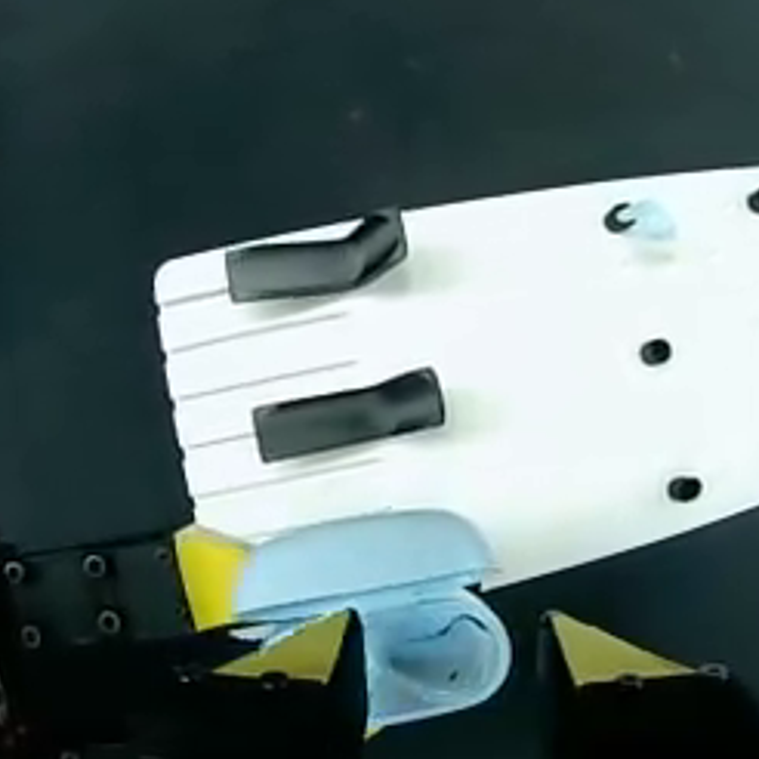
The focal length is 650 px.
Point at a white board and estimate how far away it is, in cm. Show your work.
Pixel: (519, 300)
Opposite edges: (473, 200), (535, 574)
Size in the image = √((535 − 473)² + (574 − 200)²) = 379 px
Physical size ≈ 15.9 cm
Distance from the camera = focal length × physical size ÷ size in the image = 650 × 15.9 ÷ 379 = 27.3 cm
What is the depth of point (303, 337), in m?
0.256
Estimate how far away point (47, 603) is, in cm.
11.2
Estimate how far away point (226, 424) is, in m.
0.248
